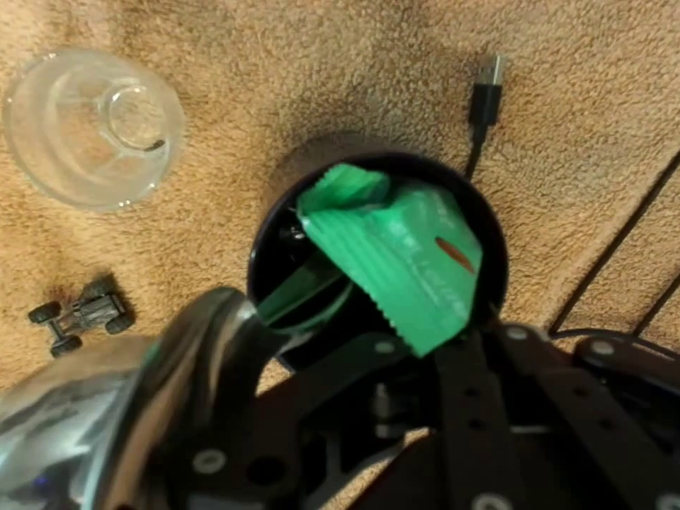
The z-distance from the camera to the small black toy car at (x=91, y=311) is 23.9 cm.
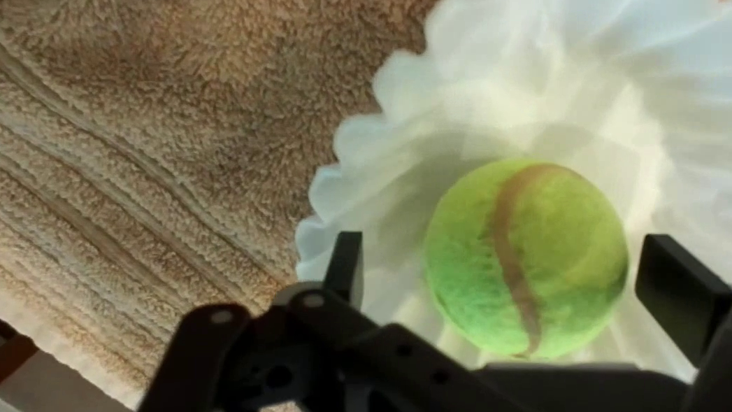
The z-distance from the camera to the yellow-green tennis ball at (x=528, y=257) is 14.1 cm.
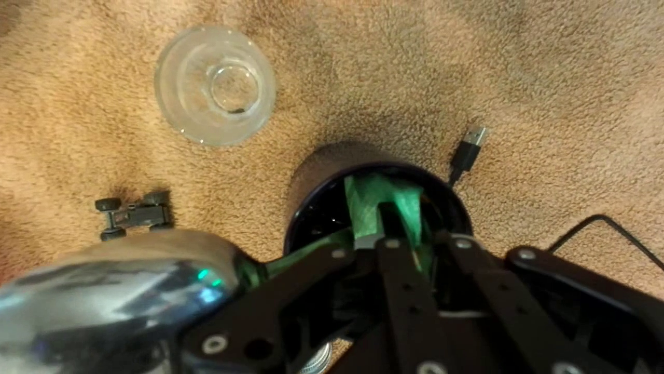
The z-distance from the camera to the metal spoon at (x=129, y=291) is 9.1 cm.
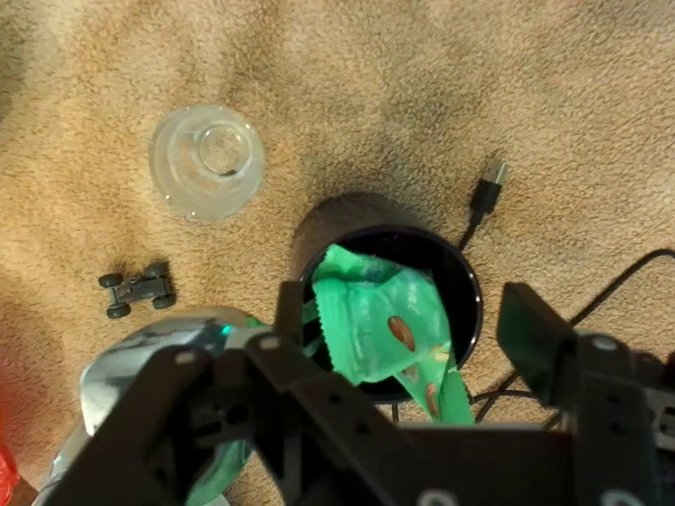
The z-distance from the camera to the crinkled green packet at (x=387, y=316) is 19.2 cm.
